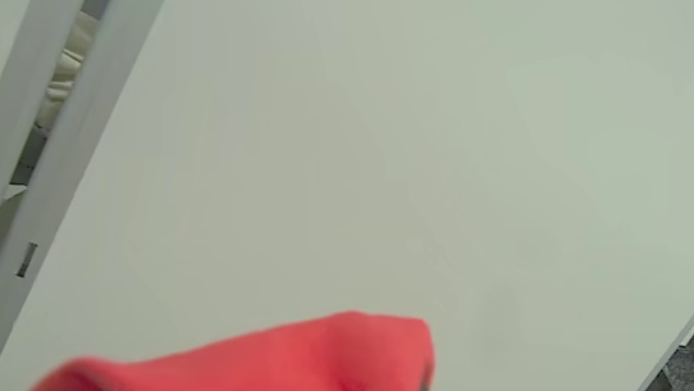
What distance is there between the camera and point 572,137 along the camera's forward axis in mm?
808

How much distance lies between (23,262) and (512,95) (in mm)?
544

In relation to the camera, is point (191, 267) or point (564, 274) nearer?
point (191, 267)

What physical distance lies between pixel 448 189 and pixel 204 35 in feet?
1.08

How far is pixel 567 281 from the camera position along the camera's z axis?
90.7 cm

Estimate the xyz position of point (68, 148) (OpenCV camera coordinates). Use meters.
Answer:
(-0.242, -0.040, 0.555)

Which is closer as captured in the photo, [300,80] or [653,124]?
[300,80]

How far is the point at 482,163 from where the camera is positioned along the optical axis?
759 mm

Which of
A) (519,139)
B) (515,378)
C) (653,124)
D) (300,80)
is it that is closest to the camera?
(300,80)

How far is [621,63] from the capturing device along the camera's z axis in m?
0.80

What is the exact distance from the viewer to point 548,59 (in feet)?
2.45

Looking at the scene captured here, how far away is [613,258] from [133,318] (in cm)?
68.6

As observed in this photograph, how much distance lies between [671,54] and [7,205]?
0.79 meters

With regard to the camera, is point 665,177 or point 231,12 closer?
point 231,12

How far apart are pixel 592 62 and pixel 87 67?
1.837ft

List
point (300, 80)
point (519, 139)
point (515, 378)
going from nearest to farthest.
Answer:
1. point (300, 80)
2. point (519, 139)
3. point (515, 378)

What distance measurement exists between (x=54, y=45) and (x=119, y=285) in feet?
0.75

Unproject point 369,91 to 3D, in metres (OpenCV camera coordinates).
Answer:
(0.023, -0.103, 0.661)

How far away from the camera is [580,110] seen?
0.80 meters

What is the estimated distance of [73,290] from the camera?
1.962 ft

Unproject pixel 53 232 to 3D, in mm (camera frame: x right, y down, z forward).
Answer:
(-269, 34, 573)

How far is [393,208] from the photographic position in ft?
2.38

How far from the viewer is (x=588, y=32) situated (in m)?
0.76
